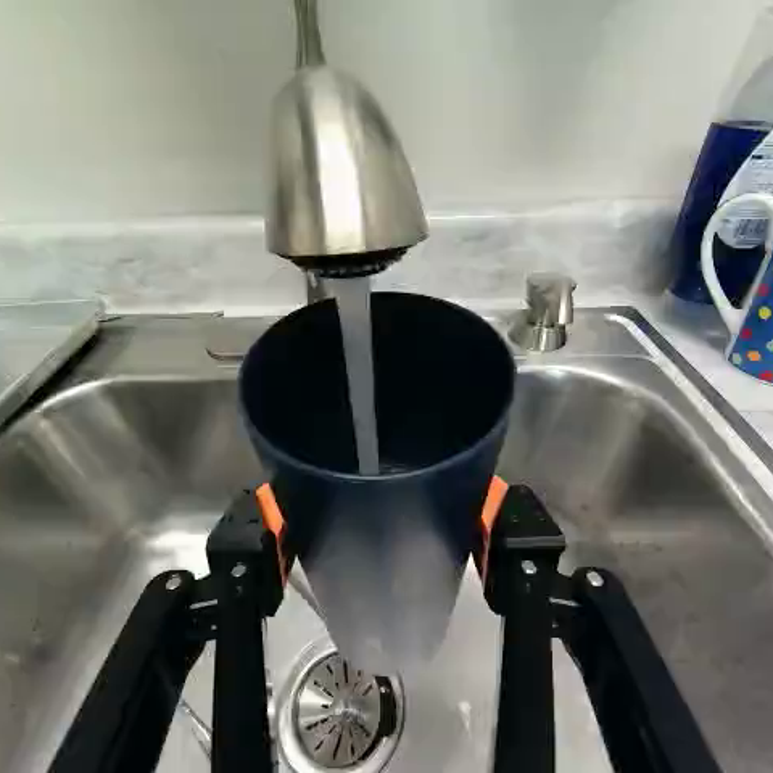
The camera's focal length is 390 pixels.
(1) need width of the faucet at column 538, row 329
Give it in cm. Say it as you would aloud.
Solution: Four centimetres
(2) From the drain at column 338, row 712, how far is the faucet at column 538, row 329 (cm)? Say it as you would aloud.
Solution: Thirty-nine centimetres
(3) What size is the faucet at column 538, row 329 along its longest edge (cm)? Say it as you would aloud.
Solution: Seven centimetres
